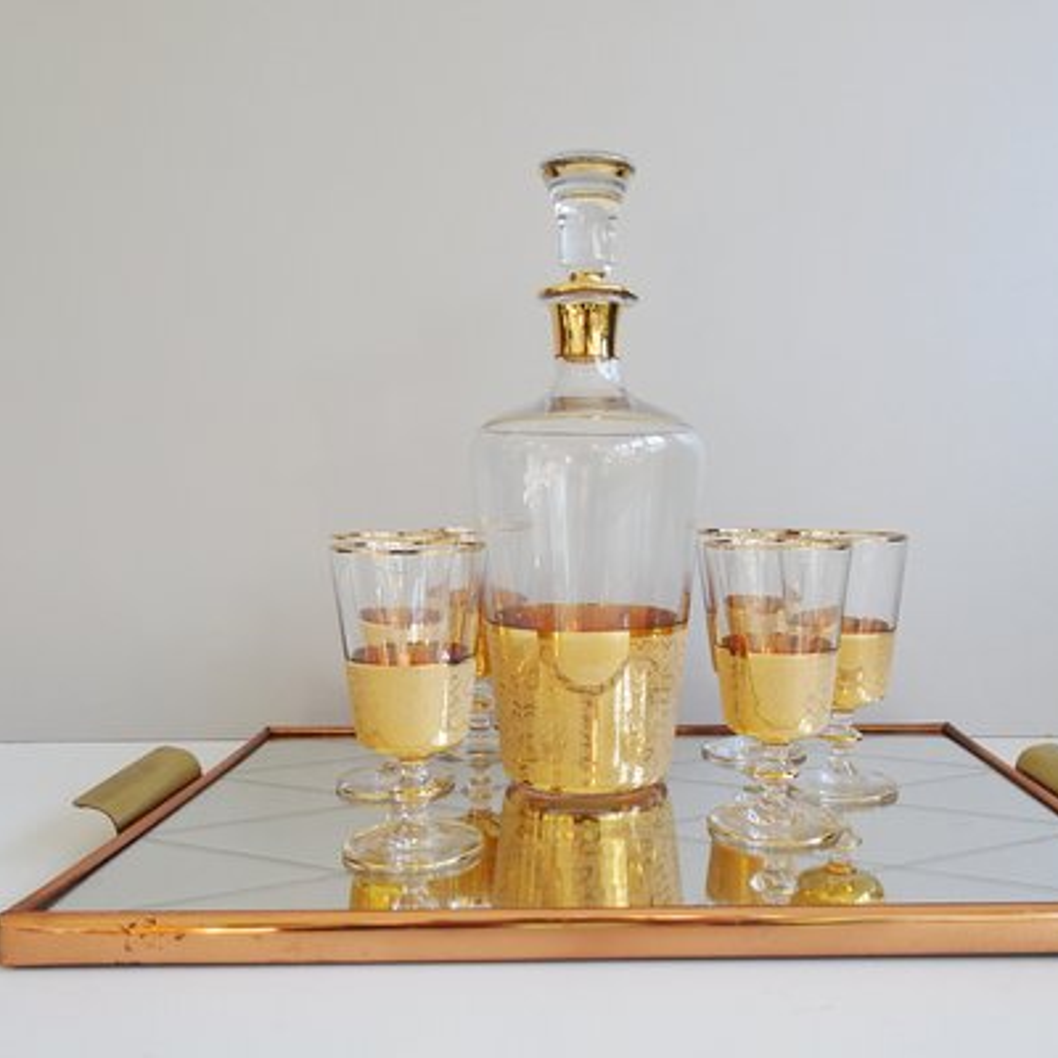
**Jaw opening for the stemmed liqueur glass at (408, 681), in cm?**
4.1 cm

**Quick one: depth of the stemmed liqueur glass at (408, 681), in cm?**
51.3 cm

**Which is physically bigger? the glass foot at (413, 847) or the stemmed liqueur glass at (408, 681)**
the stemmed liqueur glass

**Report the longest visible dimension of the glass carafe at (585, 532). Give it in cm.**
23.1 cm

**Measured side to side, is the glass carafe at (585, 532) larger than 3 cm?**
yes

